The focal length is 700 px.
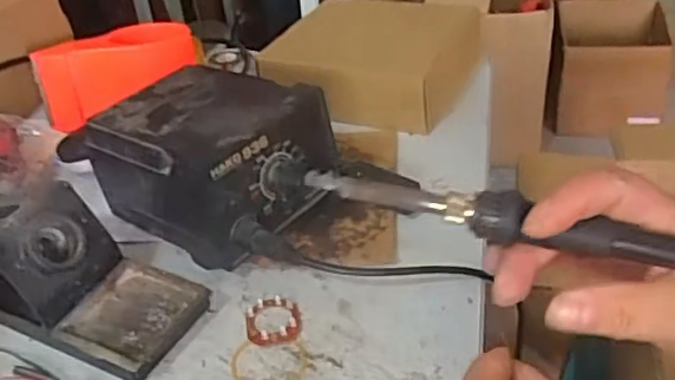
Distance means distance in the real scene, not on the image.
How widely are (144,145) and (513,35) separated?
132.8cm

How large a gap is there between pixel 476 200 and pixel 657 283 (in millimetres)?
76

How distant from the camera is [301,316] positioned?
0.427m

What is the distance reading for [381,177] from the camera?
0.512 metres

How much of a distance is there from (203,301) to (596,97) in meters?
1.650

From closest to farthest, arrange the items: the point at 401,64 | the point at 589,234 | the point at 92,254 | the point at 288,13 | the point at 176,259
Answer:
the point at 589,234 → the point at 92,254 → the point at 176,259 → the point at 401,64 → the point at 288,13

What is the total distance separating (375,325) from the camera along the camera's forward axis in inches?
16.46

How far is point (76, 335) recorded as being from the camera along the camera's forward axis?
0.415 m

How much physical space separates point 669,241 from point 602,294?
0.111ft

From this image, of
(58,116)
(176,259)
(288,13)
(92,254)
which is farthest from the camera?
(288,13)

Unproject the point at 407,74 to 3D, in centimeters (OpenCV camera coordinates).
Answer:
(5.7, -9.3, 56.6)

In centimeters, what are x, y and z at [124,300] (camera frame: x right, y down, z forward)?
(-13.4, 6.9, 44.0)

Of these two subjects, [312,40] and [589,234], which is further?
[312,40]

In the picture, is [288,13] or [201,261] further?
[288,13]

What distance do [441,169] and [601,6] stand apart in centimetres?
166.4

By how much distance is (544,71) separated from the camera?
1.674 m

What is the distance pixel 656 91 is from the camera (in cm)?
182.4

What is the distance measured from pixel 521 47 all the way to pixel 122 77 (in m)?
1.208

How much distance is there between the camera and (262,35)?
254.5cm

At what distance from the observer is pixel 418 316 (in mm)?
419

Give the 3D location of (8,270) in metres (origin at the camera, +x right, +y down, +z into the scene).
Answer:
(-0.191, 0.047, 0.408)

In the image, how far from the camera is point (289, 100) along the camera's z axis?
1.506ft
